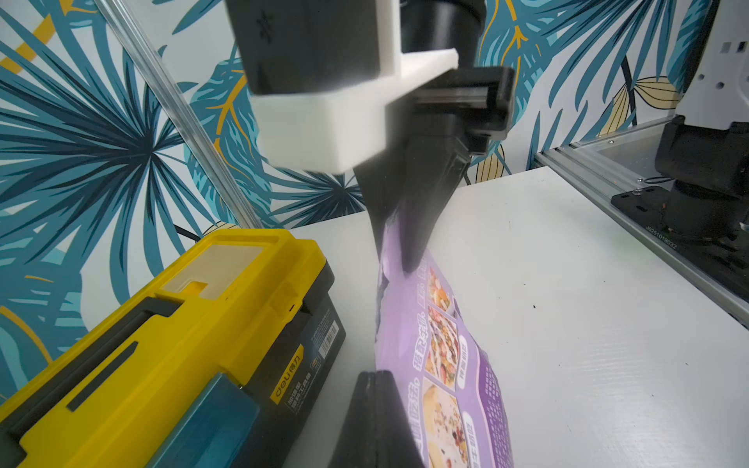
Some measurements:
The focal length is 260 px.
**how far is the lilac pouch in front of gripper along the direction its pointing
Measure in centimetres.**
4.1

**What's the along-axis gap between the gripper tips and the yellow-and-black toolbox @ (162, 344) in centimetres?**
8.4

**Is the target, the yellow-and-black toolbox, left or right of where the fingers are?**
left

**What's the sideways correction so the jaws line up with the lilac pouch in centimetres? Count right as positive.**
4.2

